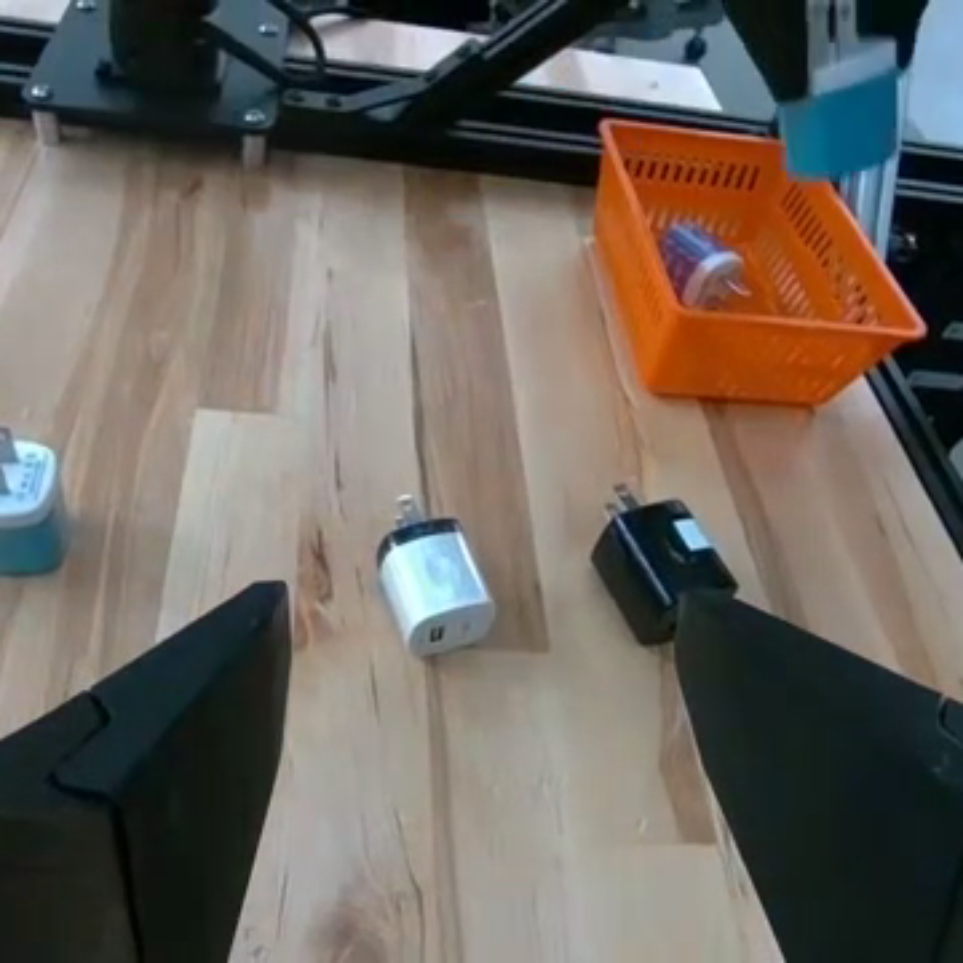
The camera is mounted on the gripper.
(1) Imagine wiping the image blank with a sideways stroke beginning at the left border. Does the orange tray at (753, 255) vanish ahead of the centre point?
Solution: No
(2) Which way must the camera pan, right or left, for the orange tray at (753, 255) to leave the frame without ever passing the middle?
Solution: Left
